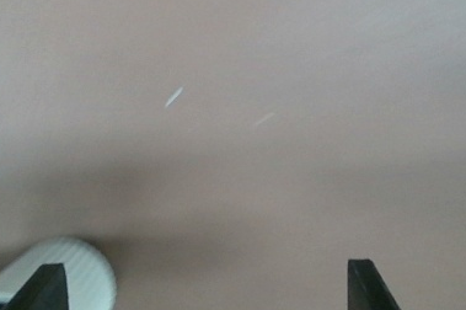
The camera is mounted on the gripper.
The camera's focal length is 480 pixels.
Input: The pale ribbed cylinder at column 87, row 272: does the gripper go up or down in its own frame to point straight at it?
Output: down
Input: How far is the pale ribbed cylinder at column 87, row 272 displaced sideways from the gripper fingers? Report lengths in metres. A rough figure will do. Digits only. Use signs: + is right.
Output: -0.09
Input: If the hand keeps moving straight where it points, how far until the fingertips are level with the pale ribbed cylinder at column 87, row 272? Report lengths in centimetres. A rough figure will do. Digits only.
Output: 15
